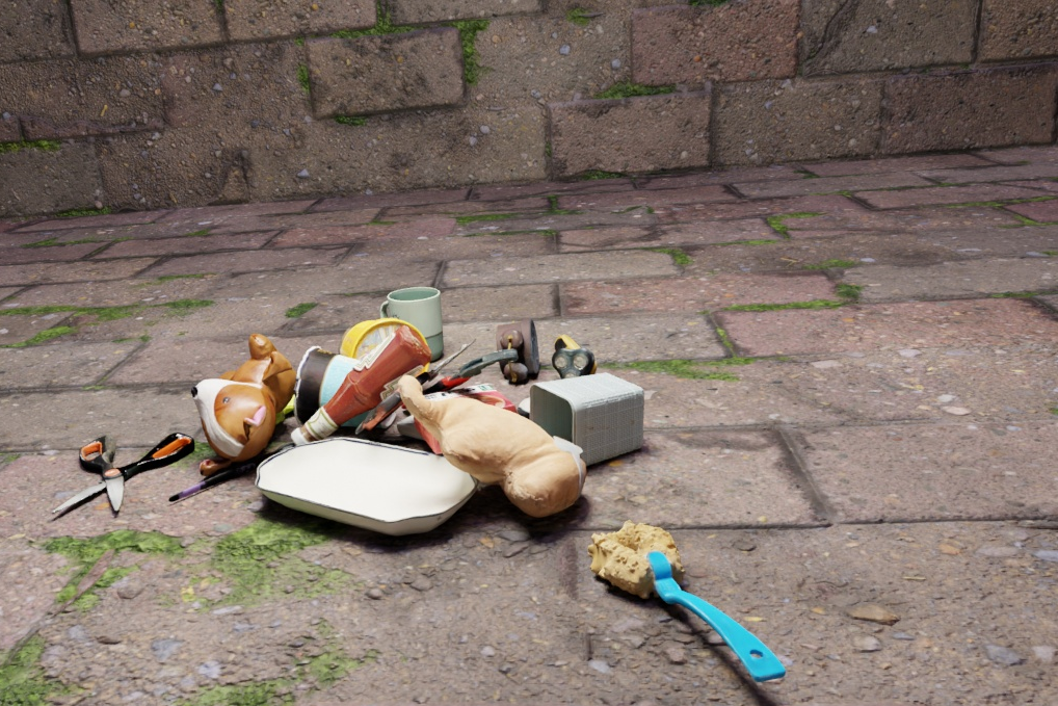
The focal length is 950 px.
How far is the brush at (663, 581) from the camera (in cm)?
80.2
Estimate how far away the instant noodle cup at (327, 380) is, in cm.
127.6
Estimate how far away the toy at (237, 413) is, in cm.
121.4
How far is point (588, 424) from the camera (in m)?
1.09
